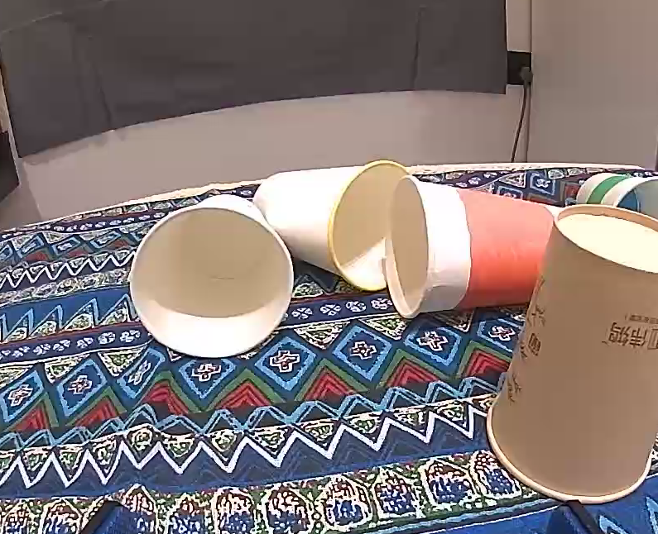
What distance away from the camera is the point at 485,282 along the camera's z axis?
23.5cm

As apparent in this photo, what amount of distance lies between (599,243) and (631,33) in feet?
3.146

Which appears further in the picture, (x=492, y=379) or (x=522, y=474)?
(x=492, y=379)

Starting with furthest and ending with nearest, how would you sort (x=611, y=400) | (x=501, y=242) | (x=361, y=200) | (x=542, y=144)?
(x=542, y=144)
(x=361, y=200)
(x=501, y=242)
(x=611, y=400)

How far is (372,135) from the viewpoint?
117.2cm

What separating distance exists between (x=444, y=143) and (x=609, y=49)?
0.477m

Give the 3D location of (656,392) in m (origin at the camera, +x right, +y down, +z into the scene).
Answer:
(0.103, 0.035, 0.133)

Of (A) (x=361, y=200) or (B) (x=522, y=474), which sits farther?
(A) (x=361, y=200)

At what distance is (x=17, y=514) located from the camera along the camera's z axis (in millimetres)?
151

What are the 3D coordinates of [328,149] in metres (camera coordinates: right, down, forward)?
(-0.002, -0.276, 1.164)

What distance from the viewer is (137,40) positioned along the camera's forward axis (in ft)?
3.142

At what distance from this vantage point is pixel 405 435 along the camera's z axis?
186mm

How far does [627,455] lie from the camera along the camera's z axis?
0.464ft

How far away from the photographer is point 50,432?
7.67 inches

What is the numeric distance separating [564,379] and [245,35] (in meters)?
1.048

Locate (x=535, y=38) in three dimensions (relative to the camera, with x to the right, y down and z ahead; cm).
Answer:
(50.5, -60.0, 112.4)

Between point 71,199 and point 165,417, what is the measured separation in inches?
41.30

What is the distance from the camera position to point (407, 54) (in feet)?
3.622

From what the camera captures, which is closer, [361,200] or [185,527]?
[185,527]

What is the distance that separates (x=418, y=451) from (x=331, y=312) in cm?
10.9

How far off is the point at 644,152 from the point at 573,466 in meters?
0.925

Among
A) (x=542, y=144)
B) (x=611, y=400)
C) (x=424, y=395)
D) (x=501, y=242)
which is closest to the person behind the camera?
(x=611, y=400)

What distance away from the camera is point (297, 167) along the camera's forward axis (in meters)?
1.166
